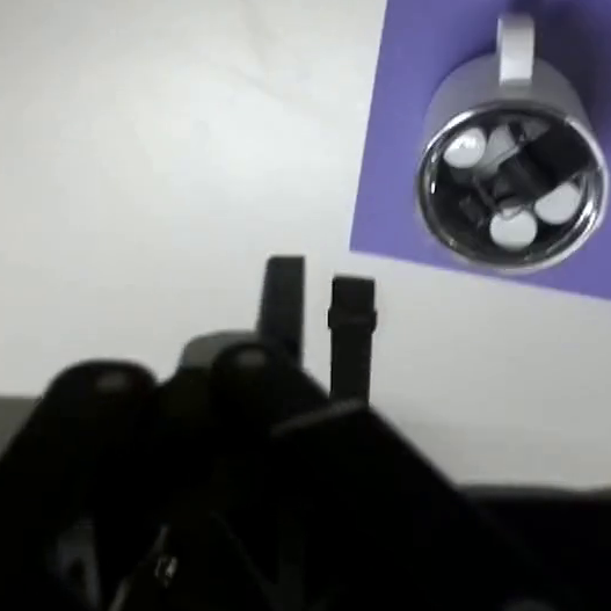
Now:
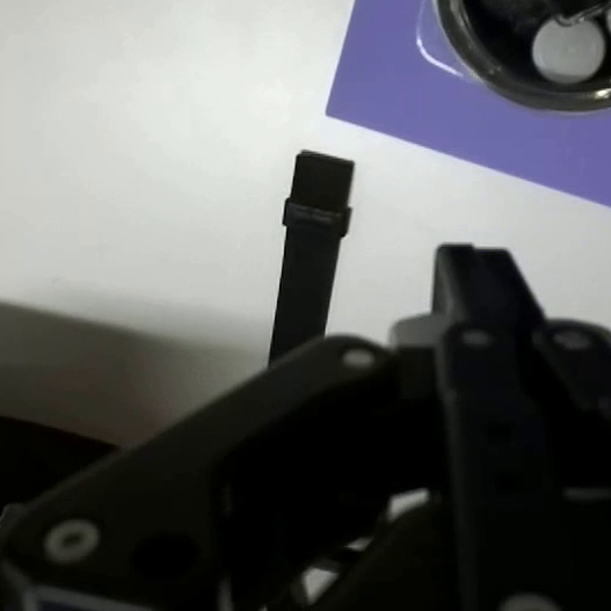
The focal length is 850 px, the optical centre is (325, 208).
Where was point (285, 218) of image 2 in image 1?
[330, 323]
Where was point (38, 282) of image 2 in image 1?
hidden
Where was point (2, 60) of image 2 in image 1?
[105, 235]
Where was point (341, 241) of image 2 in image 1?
[372, 334]
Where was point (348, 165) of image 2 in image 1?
[370, 282]
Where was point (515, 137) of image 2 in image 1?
hidden
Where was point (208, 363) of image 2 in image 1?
hidden
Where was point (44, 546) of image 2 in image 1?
on the gripper
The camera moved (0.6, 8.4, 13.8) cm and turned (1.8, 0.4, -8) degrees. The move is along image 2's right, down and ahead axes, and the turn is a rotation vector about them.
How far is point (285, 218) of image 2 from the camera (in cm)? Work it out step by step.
In image 1: (330, 323)
Lens distortion: small
With the camera's turn undone = (330, 323) rotated by (-1.8, -0.4, 8) degrees = (306, 349)
Shift in y = 349 - 218 = 131 px
Pixels from centre = 349 - 208 = 141 px
Depth = (focal length · move down - pixels from centre · move ahead) / shift = (850 · 8.4 - 141 · 13.8) / 131 = (7140 - 1945.8) / 131 = 5194.2 / 131 = 39.7 cm
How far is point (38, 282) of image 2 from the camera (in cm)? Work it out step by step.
In image 1: hidden, so can't triangulate
Estimated depth ≈ 44.5 cm
